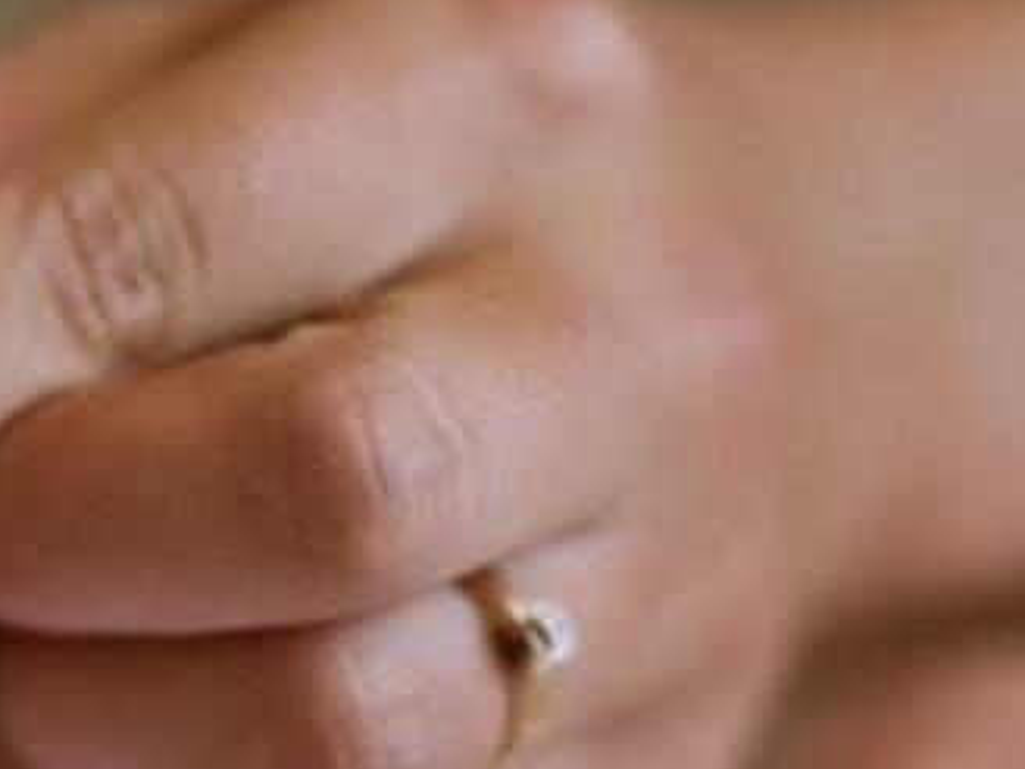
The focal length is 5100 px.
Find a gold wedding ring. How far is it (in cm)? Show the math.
Location: (523, 651)
Endpoints: (495, 567), (532, 742)
Size in the image = √((532 - 495)² + (742 - 567)²) = 179 px
Physical size ≈ 1.5 cm
Distance = focal length · physical size / size in the image = 5100 · 1.5 / 179 = 42.7 cm
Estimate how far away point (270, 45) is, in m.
0.435
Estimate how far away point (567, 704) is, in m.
0.438
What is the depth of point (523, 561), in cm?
43.2
